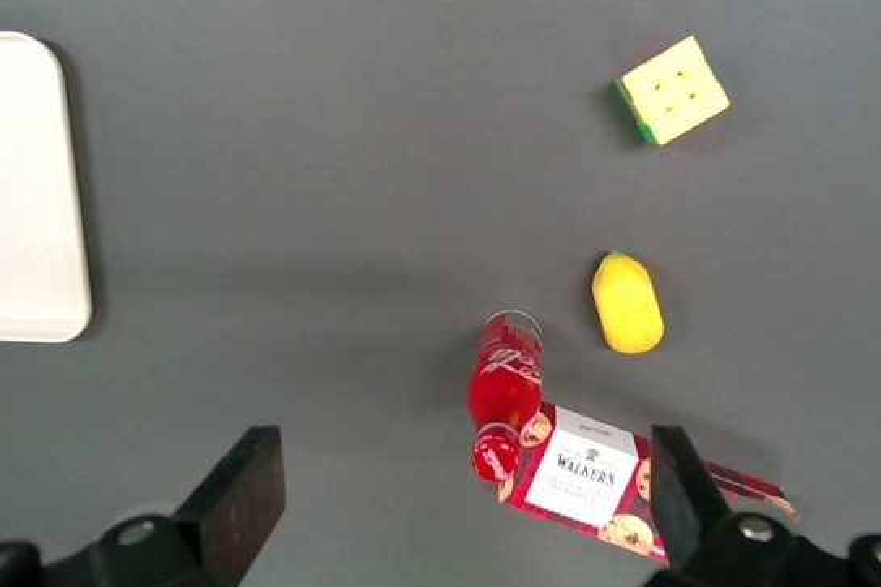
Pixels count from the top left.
Could you work out how far sideways the hand must move to line up with the bottle, in centimeters? Just the number. Positive means right.
1

Checking: how far is the bottle from my camera right now, in centimeters? Just the number.
40

